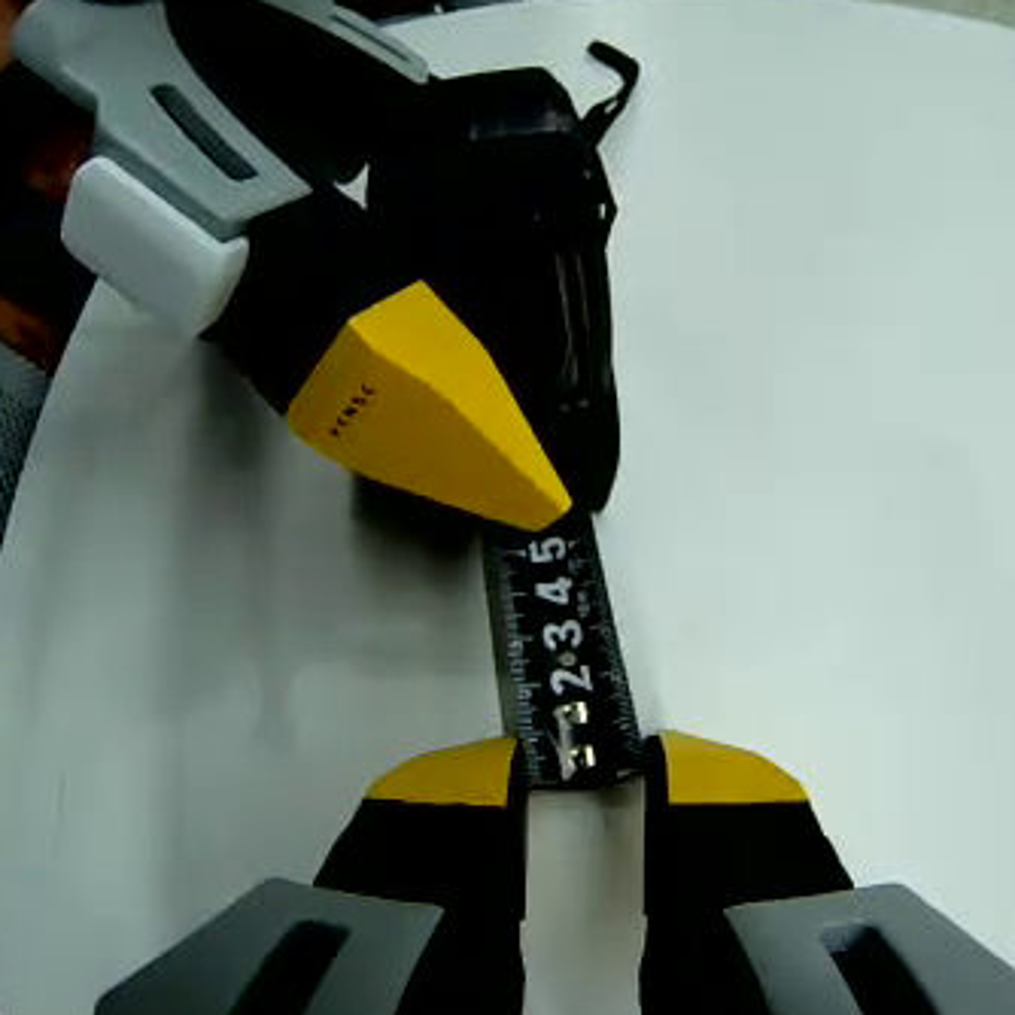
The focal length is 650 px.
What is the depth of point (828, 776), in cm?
11.8
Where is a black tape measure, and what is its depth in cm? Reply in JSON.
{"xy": [563, 676], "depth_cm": 11.9}
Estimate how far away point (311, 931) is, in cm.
4.5
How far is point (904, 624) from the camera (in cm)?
13.6
